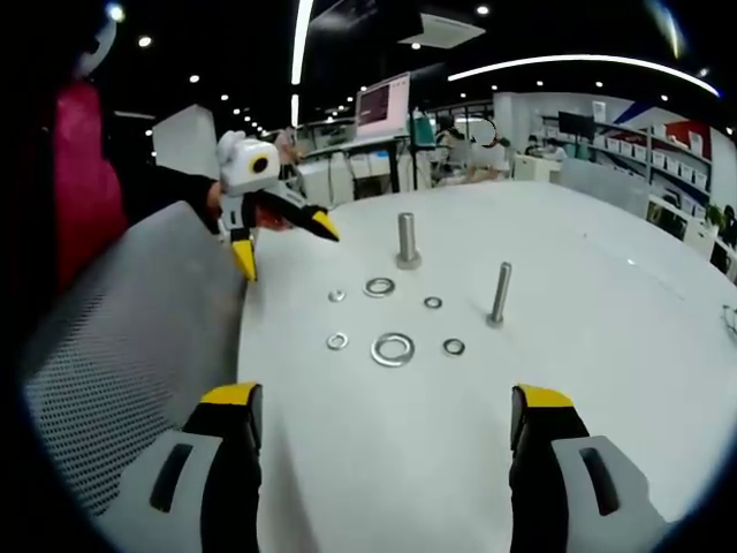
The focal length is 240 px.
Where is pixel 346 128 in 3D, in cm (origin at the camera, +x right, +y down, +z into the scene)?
(-64.1, -326.2, 443.5)

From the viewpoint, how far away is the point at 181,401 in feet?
0.41

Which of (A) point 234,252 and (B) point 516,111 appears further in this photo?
(B) point 516,111

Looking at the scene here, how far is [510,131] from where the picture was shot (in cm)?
373.0

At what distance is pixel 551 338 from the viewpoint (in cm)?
17.8

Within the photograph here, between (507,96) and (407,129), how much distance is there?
16.413ft

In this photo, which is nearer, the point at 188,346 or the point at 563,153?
the point at 188,346

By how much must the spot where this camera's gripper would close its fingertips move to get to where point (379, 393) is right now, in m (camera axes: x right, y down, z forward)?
(-0.002, 0.018, 0.037)

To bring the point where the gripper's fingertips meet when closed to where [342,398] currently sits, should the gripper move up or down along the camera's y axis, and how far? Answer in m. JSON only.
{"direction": "down", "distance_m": 0.022}

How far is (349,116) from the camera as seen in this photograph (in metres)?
4.34

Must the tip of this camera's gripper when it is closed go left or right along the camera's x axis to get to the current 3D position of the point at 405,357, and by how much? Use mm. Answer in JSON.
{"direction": "right", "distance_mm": 20}

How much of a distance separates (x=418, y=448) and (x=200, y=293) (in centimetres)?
25.2

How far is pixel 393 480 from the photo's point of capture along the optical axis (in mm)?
106

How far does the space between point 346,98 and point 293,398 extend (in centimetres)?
550.5

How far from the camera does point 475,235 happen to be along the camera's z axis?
0.38m

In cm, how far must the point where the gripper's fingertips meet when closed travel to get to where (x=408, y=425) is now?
3.8

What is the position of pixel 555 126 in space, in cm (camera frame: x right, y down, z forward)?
(346.1, -301.1, 301.8)

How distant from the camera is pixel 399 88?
0.66m

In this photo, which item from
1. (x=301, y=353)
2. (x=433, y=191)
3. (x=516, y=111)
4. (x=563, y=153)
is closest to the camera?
(x=301, y=353)

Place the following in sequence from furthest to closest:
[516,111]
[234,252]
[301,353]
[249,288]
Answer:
[516,111] → [249,288] → [234,252] → [301,353]

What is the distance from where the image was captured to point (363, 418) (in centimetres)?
14.6

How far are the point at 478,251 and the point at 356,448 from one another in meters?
0.30

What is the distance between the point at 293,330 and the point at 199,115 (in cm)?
462.0

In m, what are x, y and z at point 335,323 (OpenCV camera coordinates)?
(-0.039, 0.040, 0.233)

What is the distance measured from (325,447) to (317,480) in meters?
0.03

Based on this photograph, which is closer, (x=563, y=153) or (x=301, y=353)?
(x=301, y=353)

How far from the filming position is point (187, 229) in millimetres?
236
